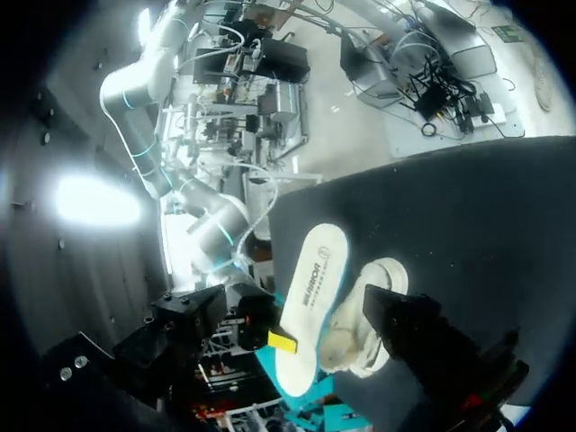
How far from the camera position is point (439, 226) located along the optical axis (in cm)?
20.5

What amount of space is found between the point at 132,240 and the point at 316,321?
5.29m

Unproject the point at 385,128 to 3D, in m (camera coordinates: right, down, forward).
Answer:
(0.528, -0.540, 0.909)

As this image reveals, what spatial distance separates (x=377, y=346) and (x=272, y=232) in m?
0.60

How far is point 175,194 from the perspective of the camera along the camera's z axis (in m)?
0.49

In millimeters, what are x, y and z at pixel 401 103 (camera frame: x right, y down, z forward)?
(564, -622, 732)

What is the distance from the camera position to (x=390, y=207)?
0.925 feet

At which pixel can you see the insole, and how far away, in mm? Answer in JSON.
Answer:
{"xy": [313, 298], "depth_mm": 190}

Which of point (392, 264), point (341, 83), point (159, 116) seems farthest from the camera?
point (159, 116)

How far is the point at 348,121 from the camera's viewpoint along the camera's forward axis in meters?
1.26

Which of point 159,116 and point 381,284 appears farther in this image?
point 159,116

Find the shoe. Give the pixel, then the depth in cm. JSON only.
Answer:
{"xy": [351, 326], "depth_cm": 29.6}

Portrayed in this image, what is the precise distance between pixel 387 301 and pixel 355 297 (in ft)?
0.80

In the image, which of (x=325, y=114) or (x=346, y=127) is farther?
(x=325, y=114)

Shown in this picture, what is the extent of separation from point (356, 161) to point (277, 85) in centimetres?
126.8

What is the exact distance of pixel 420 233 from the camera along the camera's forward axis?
234 mm

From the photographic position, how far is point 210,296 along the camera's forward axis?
85 mm

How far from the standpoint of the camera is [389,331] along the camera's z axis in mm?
65

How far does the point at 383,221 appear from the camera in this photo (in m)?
0.30
